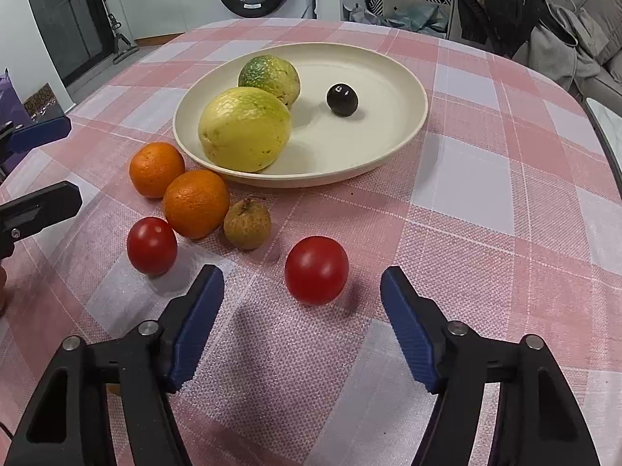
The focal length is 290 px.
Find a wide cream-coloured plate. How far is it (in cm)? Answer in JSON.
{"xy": [386, 140], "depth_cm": 18.7}
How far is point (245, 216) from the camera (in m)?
0.135
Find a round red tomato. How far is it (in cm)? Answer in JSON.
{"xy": [316, 269], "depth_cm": 11.2}
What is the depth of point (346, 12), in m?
1.162
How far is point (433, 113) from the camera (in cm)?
21.1
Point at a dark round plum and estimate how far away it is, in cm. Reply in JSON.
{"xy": [342, 99], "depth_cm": 19.7}
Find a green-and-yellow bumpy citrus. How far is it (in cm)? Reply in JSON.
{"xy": [270, 78], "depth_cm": 20.0}
